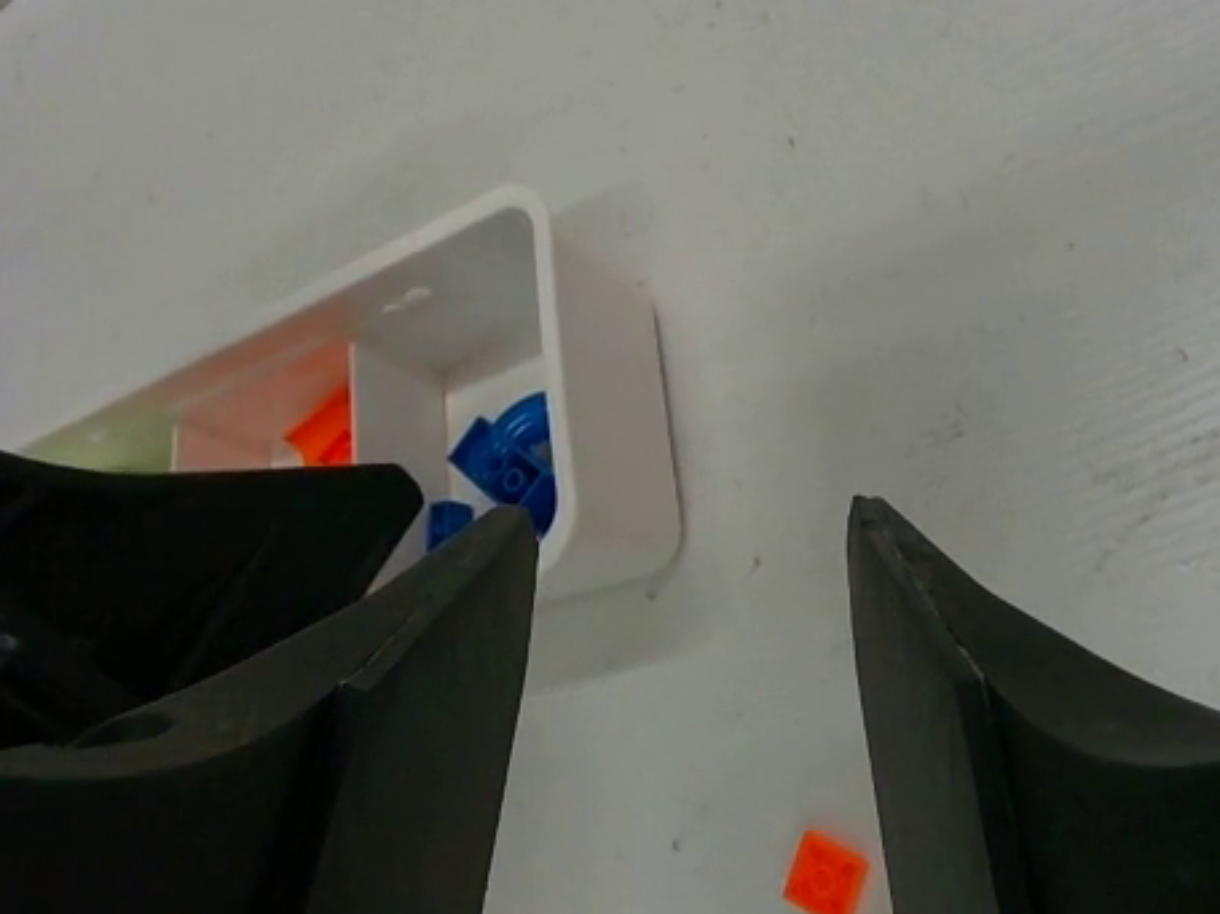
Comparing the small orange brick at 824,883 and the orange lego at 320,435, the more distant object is the orange lego.
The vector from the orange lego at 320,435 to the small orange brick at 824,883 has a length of 205 mm.
